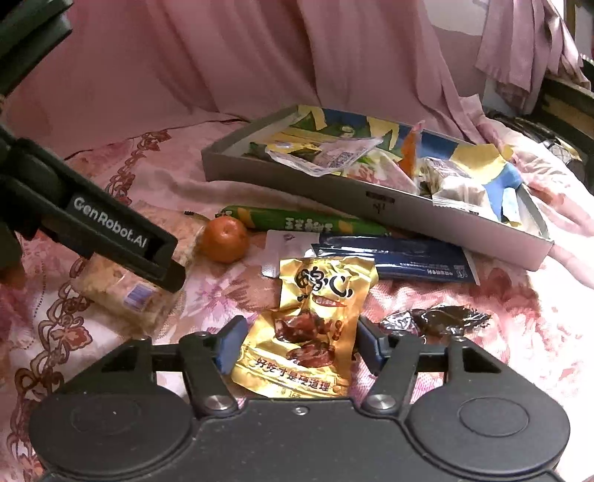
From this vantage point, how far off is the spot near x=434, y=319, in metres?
0.171 m
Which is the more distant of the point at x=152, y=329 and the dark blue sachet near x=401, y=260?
The dark blue sachet near x=401, y=260
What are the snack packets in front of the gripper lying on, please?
A pink floral bedspread or cloth
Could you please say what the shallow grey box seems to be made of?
Cardboard
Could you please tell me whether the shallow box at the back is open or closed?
Open
